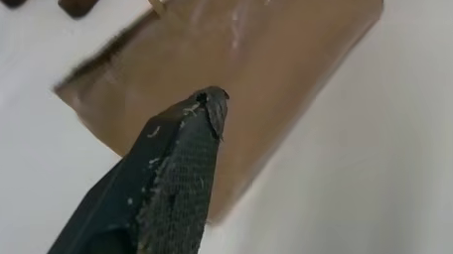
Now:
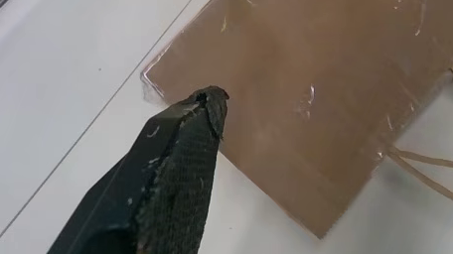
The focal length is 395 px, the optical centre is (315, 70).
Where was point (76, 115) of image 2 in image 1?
hidden
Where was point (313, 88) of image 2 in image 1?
moved
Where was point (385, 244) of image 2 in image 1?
out of view
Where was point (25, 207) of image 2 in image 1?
out of view
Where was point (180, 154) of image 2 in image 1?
on the gripper
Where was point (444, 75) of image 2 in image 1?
out of view
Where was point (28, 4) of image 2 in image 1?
out of view
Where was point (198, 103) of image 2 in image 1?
on the gripper
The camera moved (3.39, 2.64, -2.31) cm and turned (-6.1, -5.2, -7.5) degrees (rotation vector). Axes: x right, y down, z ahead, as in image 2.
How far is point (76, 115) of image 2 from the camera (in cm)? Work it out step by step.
Same point in image 1: hidden, so can't triangulate
Estimated depth ≈ 31.4 cm
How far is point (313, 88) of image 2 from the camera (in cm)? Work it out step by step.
Same point in image 1: it moved, so can't triangulate
Estimated depth ≈ 19.5 cm
